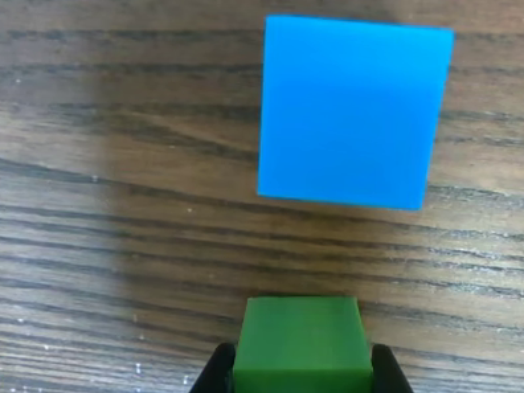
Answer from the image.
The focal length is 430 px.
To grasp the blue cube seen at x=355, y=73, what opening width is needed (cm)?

I'd say 2.6 cm.

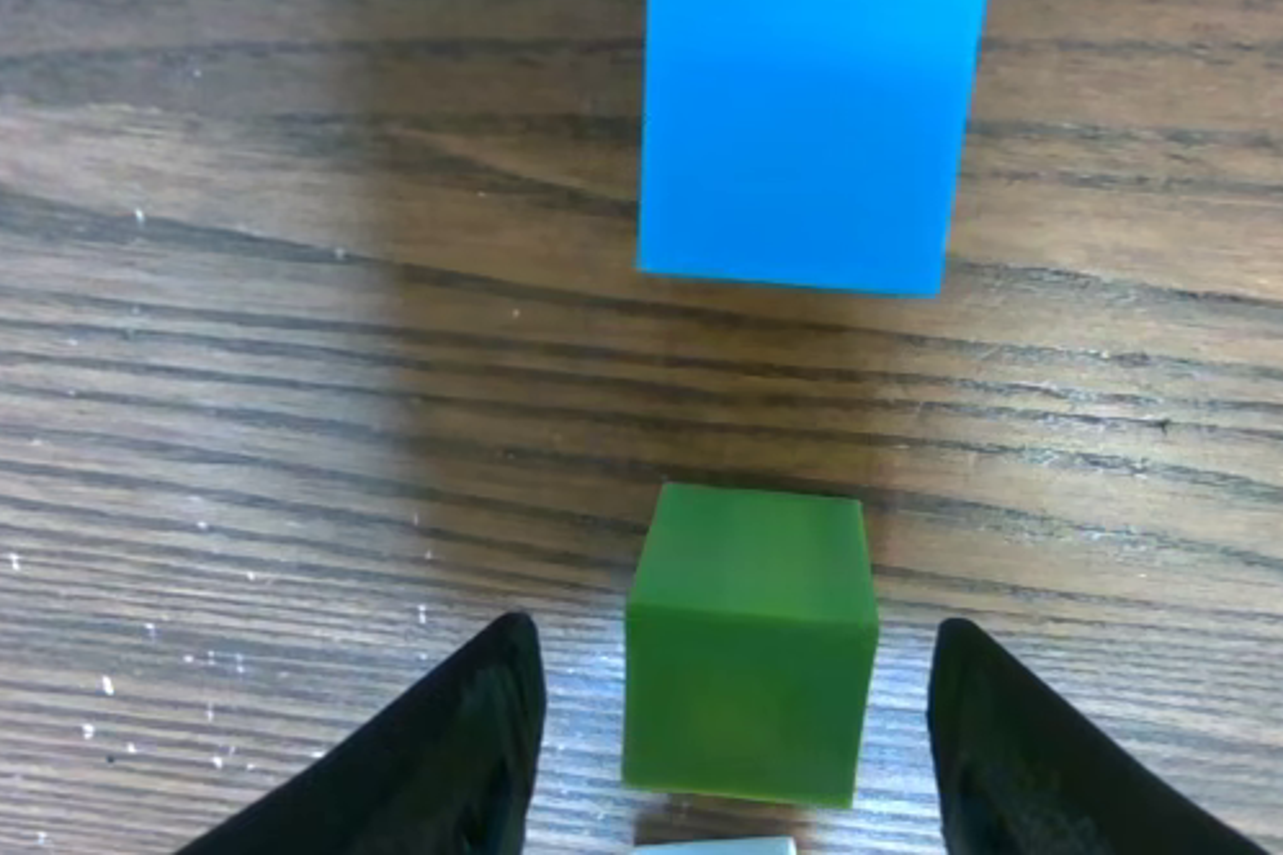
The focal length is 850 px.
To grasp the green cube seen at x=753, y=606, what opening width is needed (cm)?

I'd say 2.4 cm.

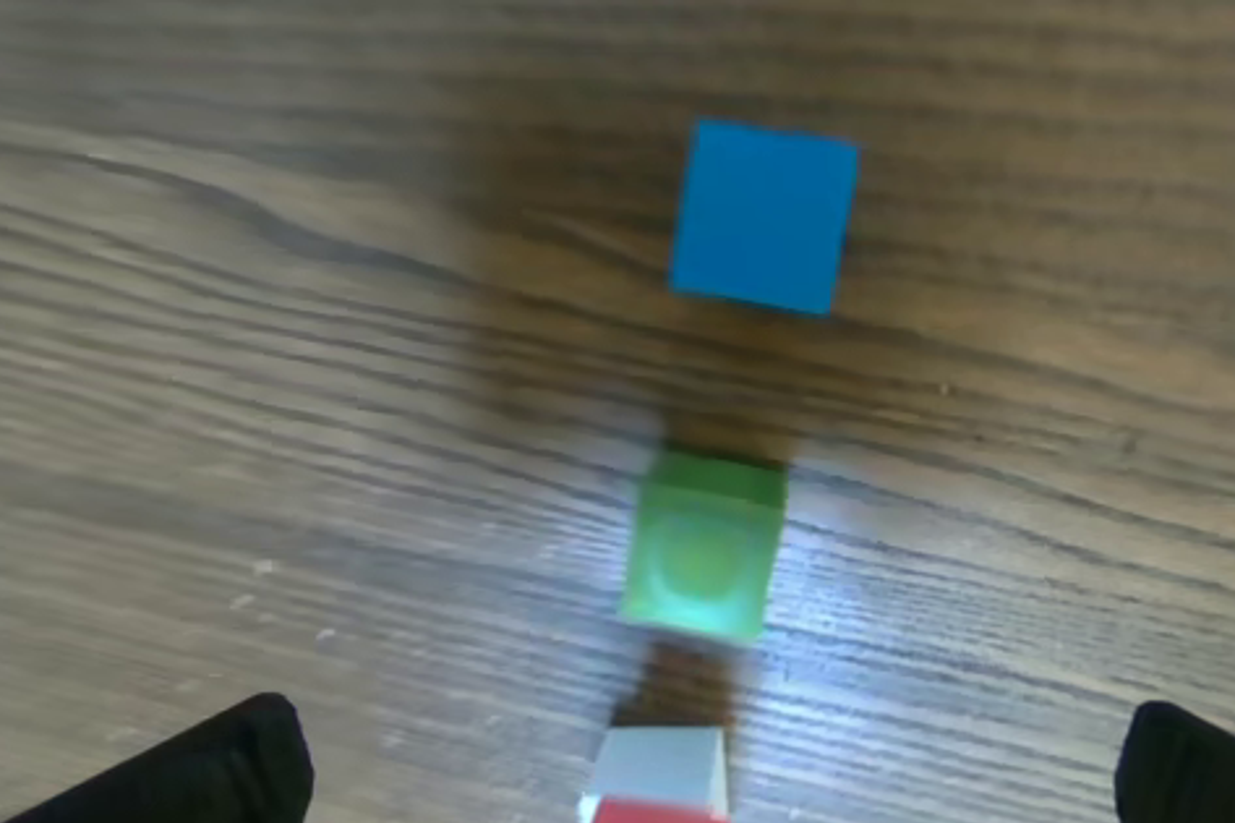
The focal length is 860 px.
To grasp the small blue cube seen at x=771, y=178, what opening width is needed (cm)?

I'd say 2.6 cm.

